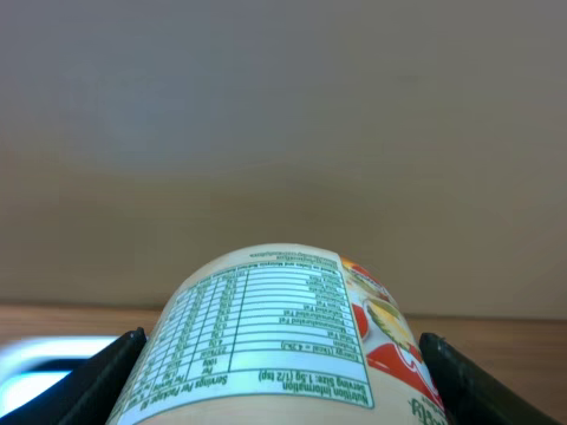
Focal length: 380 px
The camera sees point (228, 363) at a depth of six centimetres.
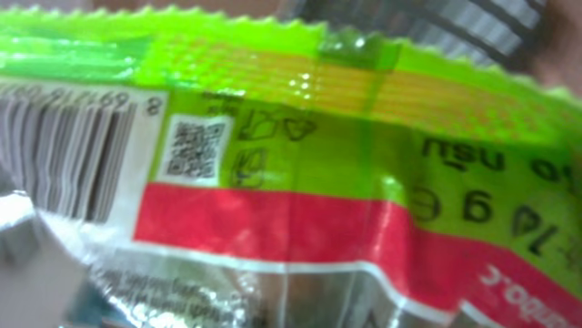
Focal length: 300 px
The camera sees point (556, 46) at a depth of thirty centimetres.
